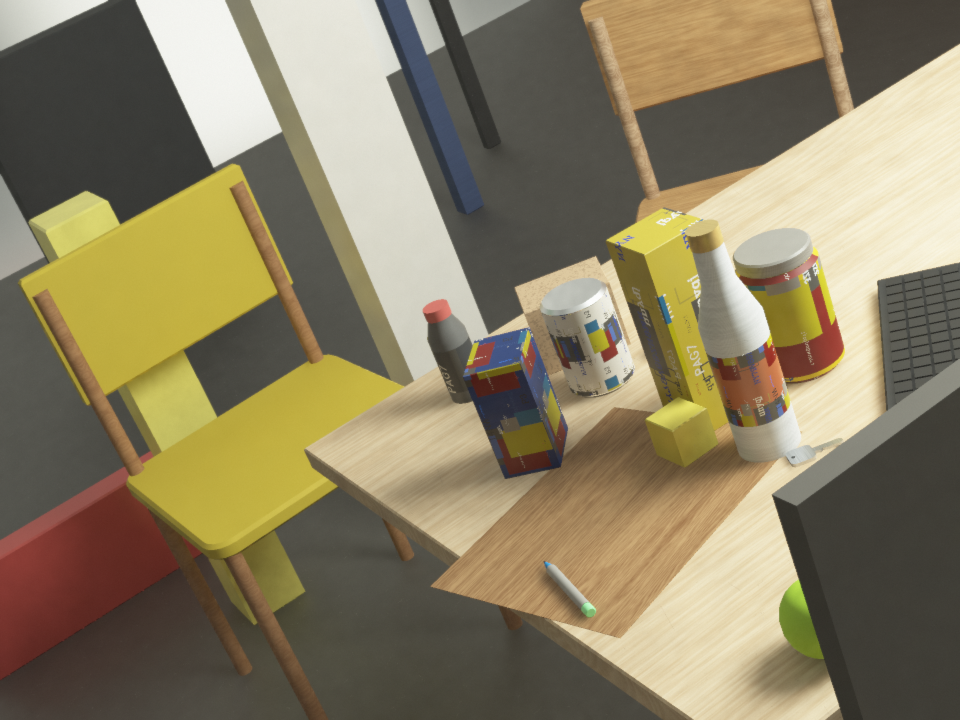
Depth to the box at (516, 403), please.
[A] 1.45 meters
[B] 2.15 meters
[A] 1.45 meters
Of the bottle at (741, 353) and point (237, 379), which has the smaller depth?
[A] the bottle at (741, 353)
[B] point (237, 379)
[A] the bottle at (741, 353)
Estimate the distance between the camera and the cube at (681, 432).
[A] 1.39 meters
[B] 2.26 meters
[A] 1.39 meters
If I'm looking through this camera, how far away is the pen at (570, 590)?
[A] 2.24 meters
[B] 1.29 meters
[B] 1.29 meters
Which is farther out, point (448, 371) or point (489, 262)?
[A] point (489, 262)
[B] point (448, 371)
[A] point (489, 262)
How much distance separates the camera from point (482, 379)?
[A] 0.81 meters
[B] 1.45 meters
[B] 1.45 meters
